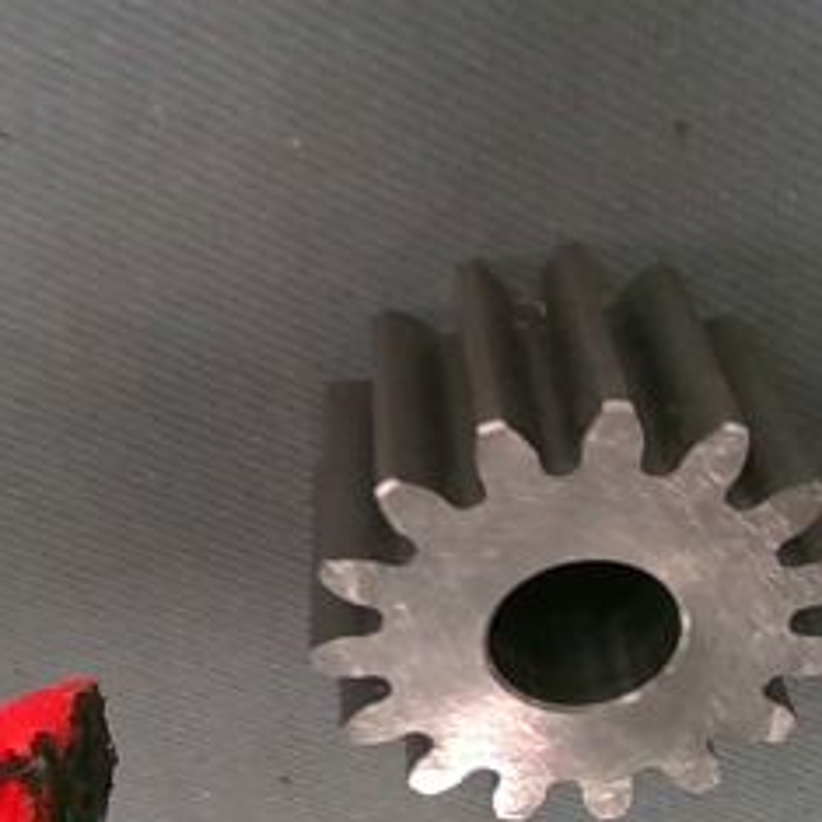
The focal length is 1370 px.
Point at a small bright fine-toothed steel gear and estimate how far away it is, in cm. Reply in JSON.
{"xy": [568, 498], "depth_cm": 10.0}
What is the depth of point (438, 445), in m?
0.105
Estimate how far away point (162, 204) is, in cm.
11.5
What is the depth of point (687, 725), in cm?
11.3
